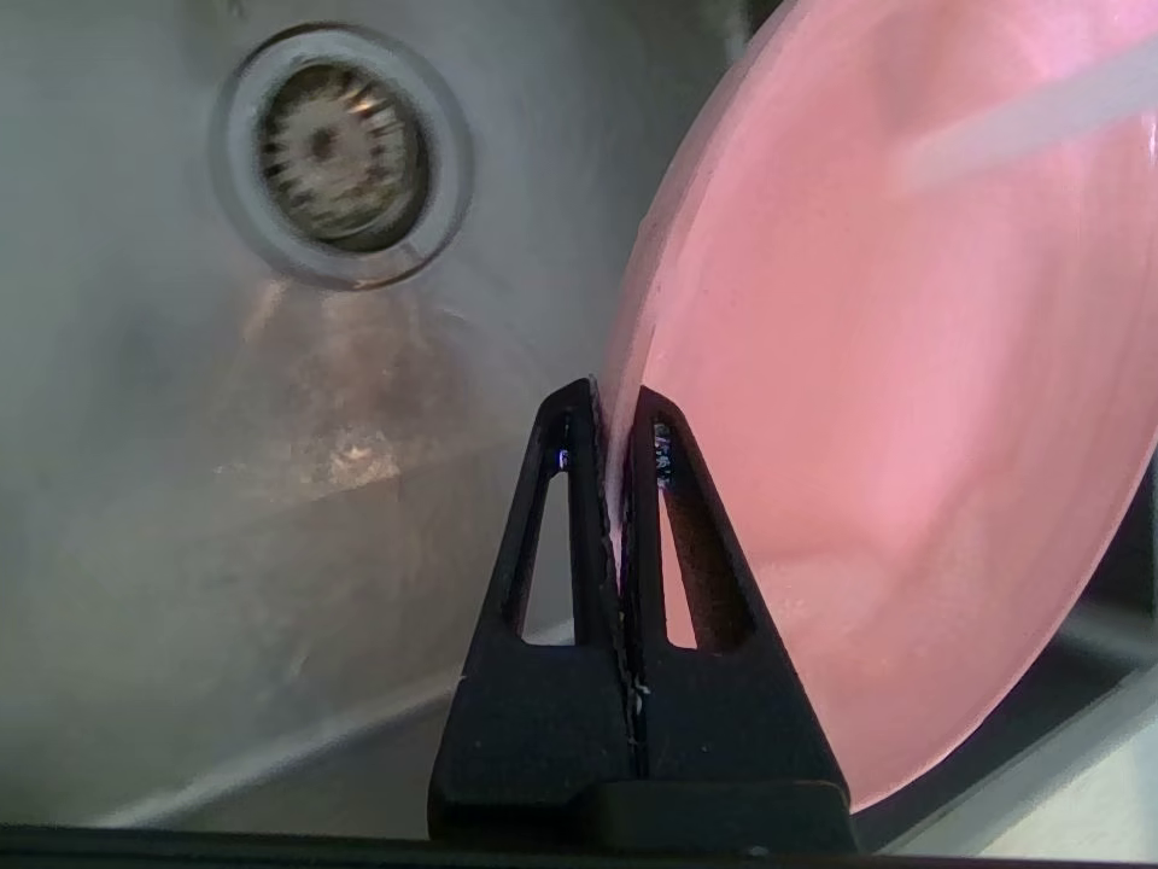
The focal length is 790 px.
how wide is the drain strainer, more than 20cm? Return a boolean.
false
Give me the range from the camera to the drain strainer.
The distance between the lens and the drain strainer is 36.4cm.
